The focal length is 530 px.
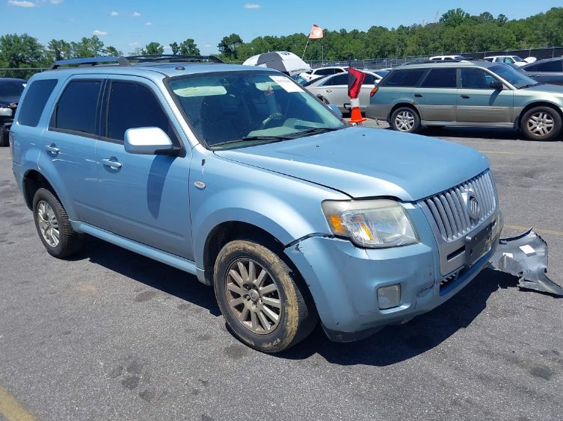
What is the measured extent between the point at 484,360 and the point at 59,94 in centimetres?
433

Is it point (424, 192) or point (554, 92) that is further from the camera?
point (554, 92)

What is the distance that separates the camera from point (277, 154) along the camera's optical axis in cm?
354

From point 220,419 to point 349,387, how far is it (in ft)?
2.52

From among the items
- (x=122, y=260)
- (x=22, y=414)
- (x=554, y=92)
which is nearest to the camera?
(x=22, y=414)

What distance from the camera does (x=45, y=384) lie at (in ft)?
10.8

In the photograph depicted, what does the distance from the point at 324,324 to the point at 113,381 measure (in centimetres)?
136

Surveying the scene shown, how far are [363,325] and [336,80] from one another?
15.3m

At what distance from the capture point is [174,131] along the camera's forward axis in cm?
384

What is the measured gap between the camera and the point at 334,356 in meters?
3.49

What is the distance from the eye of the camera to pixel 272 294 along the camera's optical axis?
339 centimetres

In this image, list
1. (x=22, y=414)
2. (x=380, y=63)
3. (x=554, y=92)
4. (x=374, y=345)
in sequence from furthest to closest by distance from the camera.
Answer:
(x=380, y=63) > (x=554, y=92) > (x=374, y=345) > (x=22, y=414)

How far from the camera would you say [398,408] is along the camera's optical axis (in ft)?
9.55

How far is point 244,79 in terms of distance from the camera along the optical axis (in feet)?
14.6

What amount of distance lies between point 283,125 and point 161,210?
1.19 metres

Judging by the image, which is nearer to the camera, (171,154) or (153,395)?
(153,395)

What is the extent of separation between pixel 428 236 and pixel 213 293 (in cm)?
212

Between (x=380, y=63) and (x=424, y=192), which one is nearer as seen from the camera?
(x=424, y=192)

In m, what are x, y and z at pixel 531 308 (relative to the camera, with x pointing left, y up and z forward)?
(-1.82, -0.72, 3.92)

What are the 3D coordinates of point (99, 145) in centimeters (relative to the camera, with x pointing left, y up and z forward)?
(153, 54, 445)

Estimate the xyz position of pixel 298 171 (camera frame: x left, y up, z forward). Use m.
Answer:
(-0.10, 0.24, 3.25)

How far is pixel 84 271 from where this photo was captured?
17.0 feet

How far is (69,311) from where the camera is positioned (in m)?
4.29
